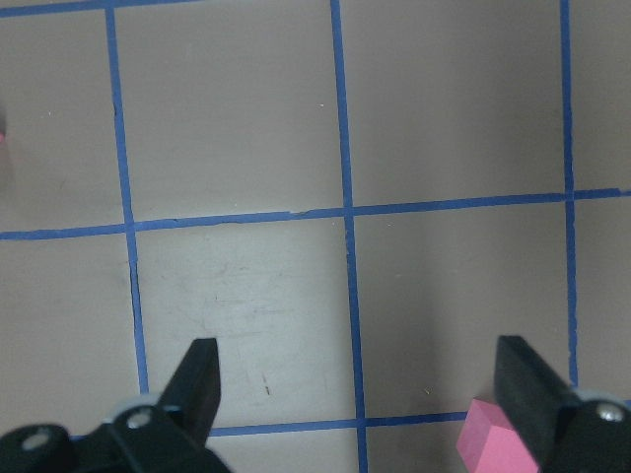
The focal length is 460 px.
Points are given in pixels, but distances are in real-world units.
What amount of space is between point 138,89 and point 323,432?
42.6 centimetres

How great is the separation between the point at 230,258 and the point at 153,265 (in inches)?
3.33

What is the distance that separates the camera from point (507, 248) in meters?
0.502

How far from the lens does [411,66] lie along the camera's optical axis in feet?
1.607

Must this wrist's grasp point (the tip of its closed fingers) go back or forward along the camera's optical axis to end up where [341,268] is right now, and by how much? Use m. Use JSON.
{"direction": "forward", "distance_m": 0.345}

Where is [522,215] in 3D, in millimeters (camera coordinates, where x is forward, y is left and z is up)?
(500, -215, 22)

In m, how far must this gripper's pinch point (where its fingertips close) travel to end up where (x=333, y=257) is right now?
0.344

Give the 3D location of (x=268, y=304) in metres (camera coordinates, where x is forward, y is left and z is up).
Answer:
(0.507, 0.060, -0.076)

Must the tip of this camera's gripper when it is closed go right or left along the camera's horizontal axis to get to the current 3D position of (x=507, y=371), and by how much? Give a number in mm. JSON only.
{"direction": "right", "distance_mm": 42}

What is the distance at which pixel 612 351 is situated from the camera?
1.669 feet

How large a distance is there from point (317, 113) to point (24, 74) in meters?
0.317

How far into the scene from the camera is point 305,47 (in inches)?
19.24

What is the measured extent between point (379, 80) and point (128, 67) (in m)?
0.267

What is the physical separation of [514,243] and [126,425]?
47.7cm

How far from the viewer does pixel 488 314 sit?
506 millimetres

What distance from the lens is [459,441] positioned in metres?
0.512

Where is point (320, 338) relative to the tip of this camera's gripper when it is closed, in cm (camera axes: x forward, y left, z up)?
(35.0, 1.4, -7.5)

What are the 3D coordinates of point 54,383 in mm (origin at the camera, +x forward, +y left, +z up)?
(513, 300, -166)

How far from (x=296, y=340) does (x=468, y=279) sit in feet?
0.659

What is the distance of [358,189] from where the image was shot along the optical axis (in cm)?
49.8

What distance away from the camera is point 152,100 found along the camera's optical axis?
492mm

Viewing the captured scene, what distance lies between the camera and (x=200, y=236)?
502 millimetres
